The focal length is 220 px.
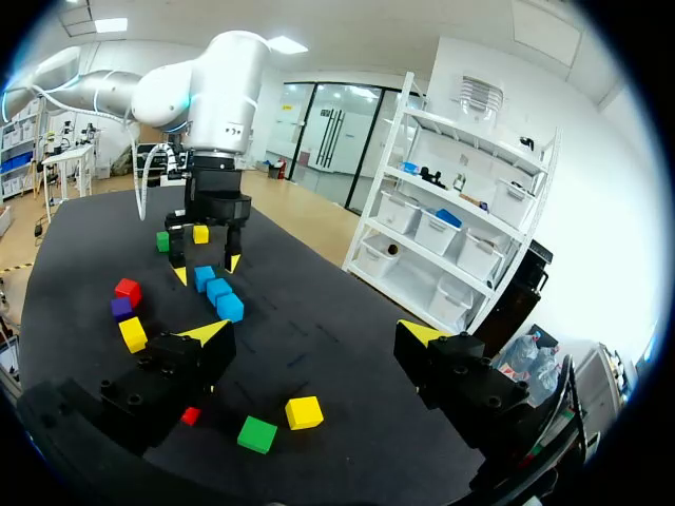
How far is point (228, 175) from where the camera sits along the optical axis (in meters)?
0.276

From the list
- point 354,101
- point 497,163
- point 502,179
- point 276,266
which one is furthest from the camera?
point 354,101

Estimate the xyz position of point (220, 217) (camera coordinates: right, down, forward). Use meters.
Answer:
(-0.123, -0.034, 0.250)

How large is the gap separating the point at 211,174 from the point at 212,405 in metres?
0.280

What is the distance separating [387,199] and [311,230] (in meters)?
1.233

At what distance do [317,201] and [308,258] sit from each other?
3.171 metres

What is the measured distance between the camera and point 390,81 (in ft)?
8.521

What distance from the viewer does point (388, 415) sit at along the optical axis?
0.216 m

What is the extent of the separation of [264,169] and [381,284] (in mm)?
3741

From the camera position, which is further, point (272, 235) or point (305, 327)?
point (272, 235)

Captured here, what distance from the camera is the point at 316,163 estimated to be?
3911 millimetres

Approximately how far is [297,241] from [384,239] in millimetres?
1286

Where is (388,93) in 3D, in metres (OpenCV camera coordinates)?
(1.025, -2.372, 2.769)

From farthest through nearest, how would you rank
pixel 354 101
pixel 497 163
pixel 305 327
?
pixel 354 101
pixel 497 163
pixel 305 327

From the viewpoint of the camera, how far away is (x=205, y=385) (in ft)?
0.210

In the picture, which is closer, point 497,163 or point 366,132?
point 497,163

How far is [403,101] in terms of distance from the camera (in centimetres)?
124.6

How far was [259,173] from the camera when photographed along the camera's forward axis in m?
4.308

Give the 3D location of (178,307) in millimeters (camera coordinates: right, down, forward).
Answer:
(-215, 92, 274)

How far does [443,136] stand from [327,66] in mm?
2874

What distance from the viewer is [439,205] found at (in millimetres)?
1619

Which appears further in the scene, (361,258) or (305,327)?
(361,258)

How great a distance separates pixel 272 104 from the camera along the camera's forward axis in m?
3.899
